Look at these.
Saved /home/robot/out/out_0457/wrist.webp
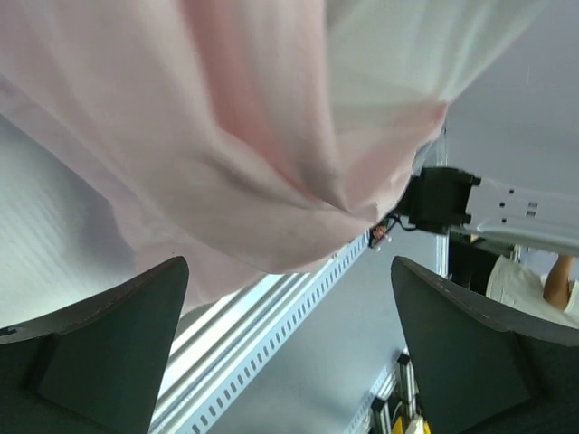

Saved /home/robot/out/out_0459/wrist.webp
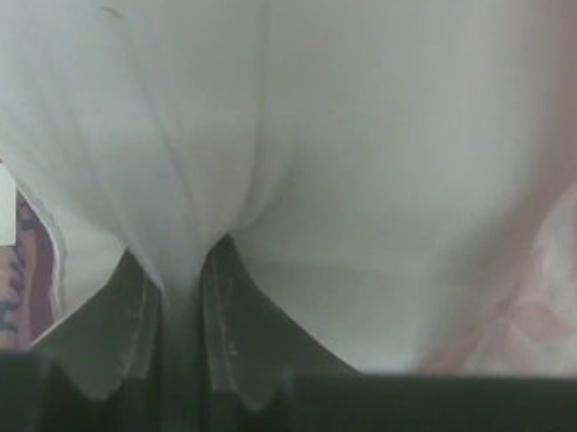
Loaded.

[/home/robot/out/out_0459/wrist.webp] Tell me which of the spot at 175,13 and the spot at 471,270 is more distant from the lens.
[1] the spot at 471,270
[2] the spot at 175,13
1

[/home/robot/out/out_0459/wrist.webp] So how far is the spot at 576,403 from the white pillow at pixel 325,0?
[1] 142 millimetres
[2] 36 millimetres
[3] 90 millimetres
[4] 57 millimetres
1

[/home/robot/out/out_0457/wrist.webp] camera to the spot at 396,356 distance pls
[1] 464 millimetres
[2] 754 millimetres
2

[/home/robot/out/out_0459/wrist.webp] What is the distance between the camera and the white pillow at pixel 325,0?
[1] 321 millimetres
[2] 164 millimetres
2

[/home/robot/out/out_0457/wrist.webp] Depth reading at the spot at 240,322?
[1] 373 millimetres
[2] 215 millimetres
1

